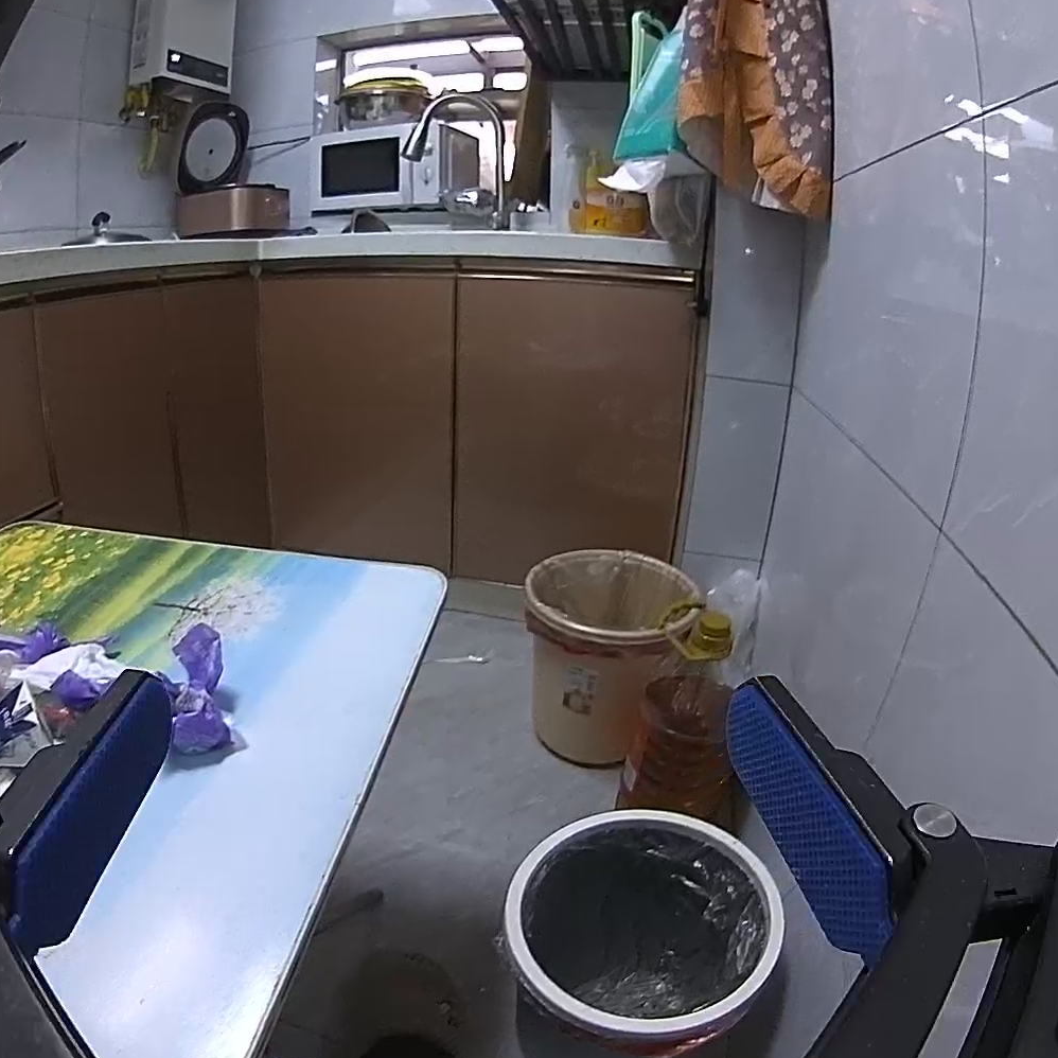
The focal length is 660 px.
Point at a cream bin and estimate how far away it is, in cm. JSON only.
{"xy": [594, 657], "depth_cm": 88.3}
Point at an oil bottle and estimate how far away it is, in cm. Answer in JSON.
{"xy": [684, 737], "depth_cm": 73.9}
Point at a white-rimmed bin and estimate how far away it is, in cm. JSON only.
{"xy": [641, 912], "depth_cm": 56.5}
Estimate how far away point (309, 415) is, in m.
1.386
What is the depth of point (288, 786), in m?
0.364
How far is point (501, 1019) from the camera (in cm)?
56.2
